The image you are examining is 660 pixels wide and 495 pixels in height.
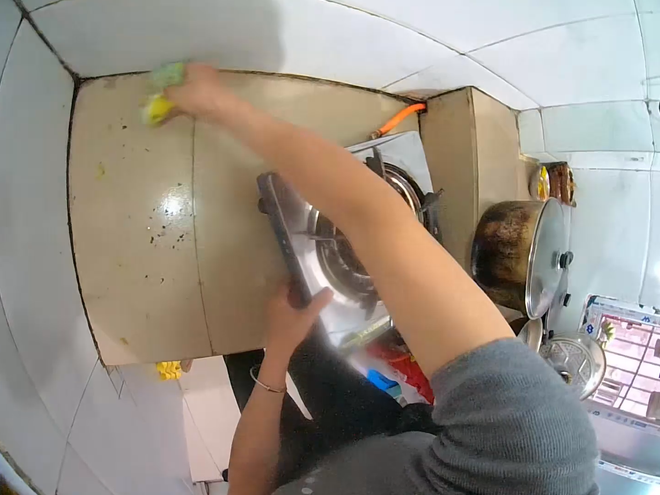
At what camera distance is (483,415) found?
0.129 m

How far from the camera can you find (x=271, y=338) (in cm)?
40.0

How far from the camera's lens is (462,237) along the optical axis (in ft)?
1.658

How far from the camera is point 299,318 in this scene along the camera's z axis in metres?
0.407

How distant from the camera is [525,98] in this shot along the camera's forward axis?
0.482 m

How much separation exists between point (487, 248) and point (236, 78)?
535 millimetres

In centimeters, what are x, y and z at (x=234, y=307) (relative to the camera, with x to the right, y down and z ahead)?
(-16.6, 10.7, 46.5)

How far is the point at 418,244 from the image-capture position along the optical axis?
21.7cm

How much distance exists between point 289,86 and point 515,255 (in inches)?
19.17

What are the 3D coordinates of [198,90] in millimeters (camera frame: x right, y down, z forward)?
(-164, -188, 279)

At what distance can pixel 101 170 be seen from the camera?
0.331 meters

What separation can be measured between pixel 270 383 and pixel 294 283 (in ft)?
0.526

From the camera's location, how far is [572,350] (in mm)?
587

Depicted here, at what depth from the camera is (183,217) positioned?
0.407m

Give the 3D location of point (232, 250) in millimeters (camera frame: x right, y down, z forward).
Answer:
(-162, 7, 451)
